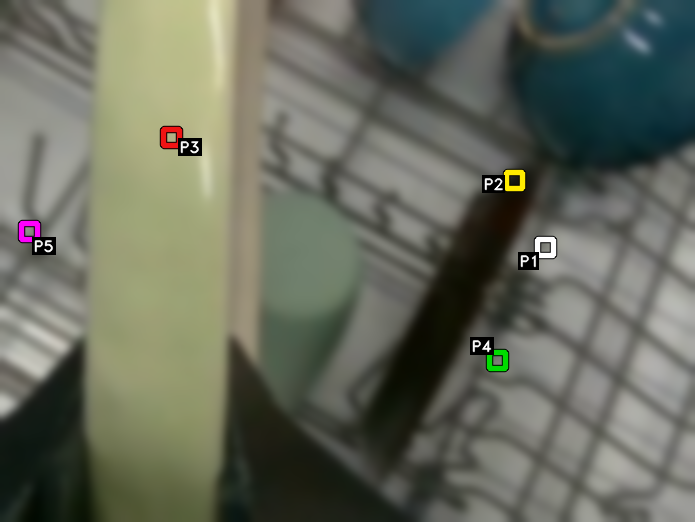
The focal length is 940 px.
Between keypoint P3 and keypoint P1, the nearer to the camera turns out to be keypoint P3.
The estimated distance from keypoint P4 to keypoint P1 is 68 millimetres.
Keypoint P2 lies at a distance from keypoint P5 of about 250 millimetres.
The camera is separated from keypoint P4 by 516 millimetres.
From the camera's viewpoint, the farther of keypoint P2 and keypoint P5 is keypoint P5.
